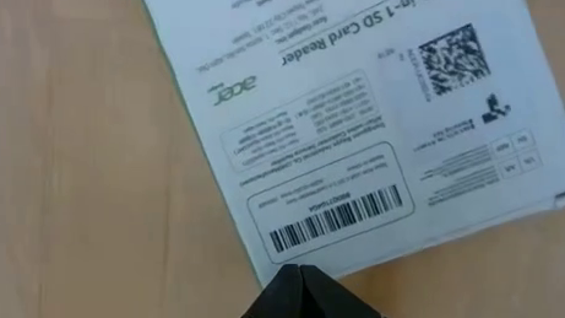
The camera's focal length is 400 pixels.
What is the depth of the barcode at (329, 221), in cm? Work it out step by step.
Real size ≈ 3.4 cm
Opposite edges: (272, 243), (399, 195)
Size in the image = √((399 − 272)² + (243 − 195)²) = 136 px
Distance from the camera = focal length × real size / size in the image = 400 × 3.4 / 136 = 10.0 cm
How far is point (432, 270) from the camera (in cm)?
11.3
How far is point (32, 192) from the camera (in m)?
0.135
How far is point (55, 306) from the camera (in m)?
0.137
